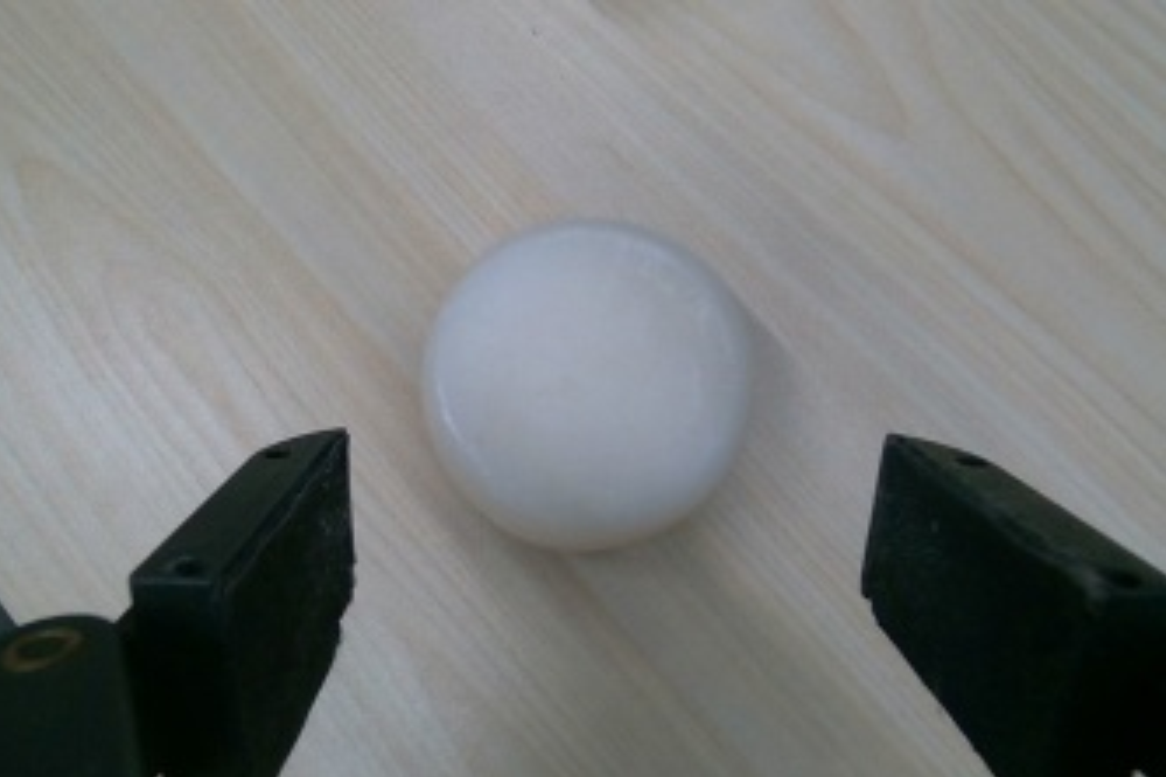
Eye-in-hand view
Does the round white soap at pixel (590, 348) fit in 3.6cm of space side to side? No
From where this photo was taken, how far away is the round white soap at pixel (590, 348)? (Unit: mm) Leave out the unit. 144
